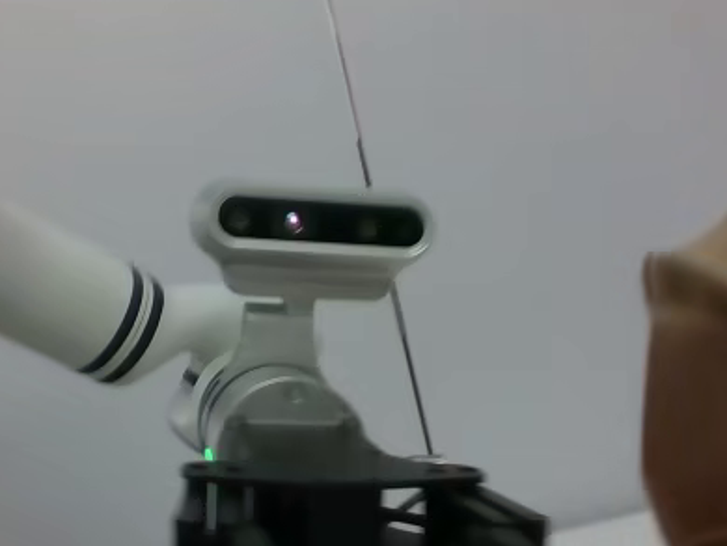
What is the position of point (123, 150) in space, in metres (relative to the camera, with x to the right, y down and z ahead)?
(-0.167, -0.085, 0.788)

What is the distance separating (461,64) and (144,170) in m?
0.23

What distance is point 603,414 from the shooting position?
2.695 ft

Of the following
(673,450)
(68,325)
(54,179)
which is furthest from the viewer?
(54,179)

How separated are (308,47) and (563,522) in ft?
1.27

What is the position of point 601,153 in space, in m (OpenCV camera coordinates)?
(0.168, -0.084, 0.816)

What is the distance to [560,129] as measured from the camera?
0.81 meters

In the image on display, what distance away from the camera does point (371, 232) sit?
44.2 cm

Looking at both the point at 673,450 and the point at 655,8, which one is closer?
the point at 673,450

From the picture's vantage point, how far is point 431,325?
2.659 feet

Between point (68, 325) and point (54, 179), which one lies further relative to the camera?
point (54, 179)

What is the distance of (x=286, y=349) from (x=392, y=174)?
331mm

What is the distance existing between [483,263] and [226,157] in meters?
0.20

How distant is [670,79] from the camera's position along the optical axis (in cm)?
81.9

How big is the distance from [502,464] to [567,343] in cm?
10.0

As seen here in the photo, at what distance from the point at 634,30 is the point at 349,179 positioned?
0.23 m

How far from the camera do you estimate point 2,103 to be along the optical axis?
30.71 inches

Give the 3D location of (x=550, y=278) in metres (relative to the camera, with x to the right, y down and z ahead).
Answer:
(0.134, 0.004, 0.816)

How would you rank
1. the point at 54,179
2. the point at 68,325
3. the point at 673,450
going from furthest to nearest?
the point at 54,179, the point at 68,325, the point at 673,450

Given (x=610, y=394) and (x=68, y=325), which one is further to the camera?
(x=610, y=394)

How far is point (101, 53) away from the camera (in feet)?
2.58

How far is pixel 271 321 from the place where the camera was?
0.49 meters

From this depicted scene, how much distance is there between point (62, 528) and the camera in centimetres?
79.2
